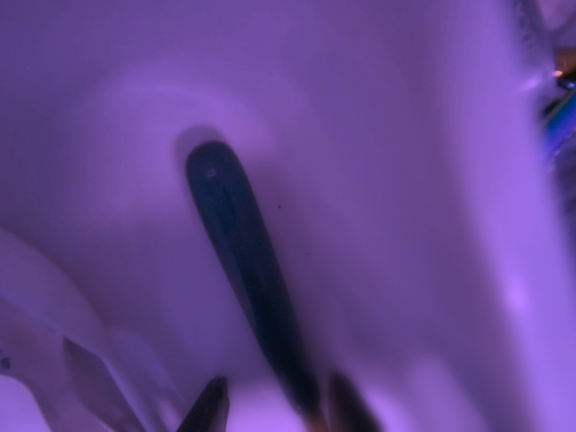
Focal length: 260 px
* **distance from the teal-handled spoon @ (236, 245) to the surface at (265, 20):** 2.1 inches.
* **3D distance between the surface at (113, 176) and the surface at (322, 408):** 3.9 inches.
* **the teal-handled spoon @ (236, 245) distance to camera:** 2.8 inches.
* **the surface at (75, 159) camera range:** 2.8 inches.
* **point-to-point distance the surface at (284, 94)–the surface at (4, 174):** 3.2 inches.
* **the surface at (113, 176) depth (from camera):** 2.8 inches.
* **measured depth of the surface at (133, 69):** 2.7 inches.
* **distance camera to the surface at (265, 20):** 2.6 inches.
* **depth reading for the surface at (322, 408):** 3.6 inches.
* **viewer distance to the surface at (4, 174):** 2.8 inches.
